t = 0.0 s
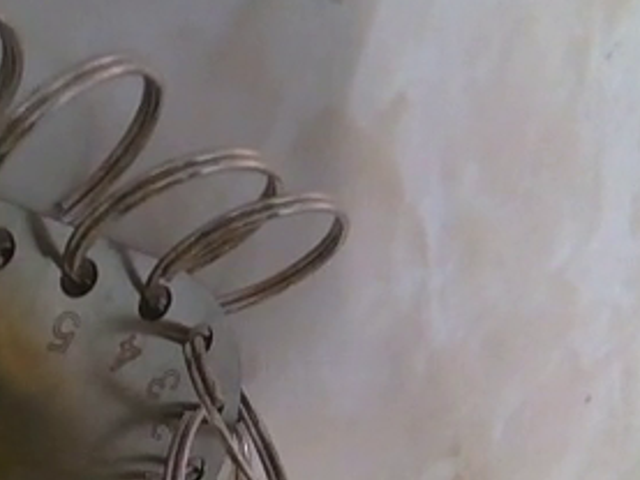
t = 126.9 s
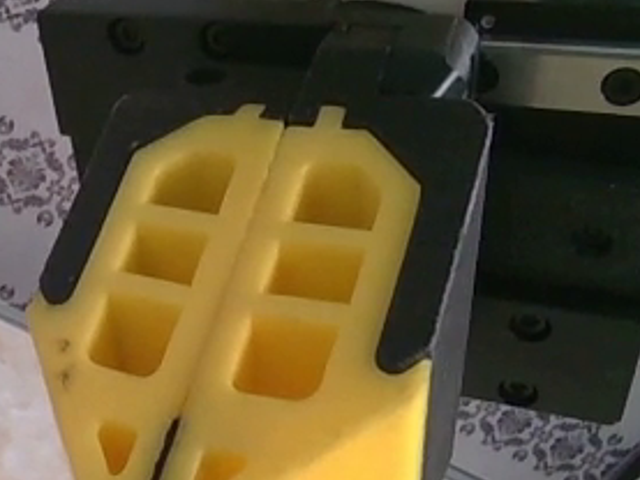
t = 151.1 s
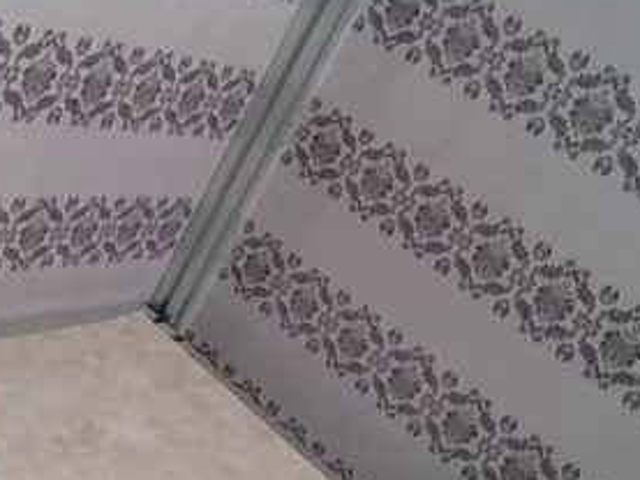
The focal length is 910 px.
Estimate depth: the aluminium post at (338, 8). Maybe 82.1cm.
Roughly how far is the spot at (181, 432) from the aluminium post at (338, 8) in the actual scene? 39.0cm or so.
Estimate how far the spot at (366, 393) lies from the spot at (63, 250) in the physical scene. I get 30.2cm.
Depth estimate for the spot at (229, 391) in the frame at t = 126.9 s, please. It's roughly 10.2cm from the lens.
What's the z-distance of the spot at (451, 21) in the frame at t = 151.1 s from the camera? Maybe 79.3cm.
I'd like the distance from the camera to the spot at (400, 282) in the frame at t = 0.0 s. I'd say 13.0cm.
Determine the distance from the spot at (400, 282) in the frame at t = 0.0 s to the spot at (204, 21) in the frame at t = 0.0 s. The distance is about 5.1cm.
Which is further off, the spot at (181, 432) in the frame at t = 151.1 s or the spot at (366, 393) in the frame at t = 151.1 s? That's the spot at (366, 393) in the frame at t = 151.1 s.
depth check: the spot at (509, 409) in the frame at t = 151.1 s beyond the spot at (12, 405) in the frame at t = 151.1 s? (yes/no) yes
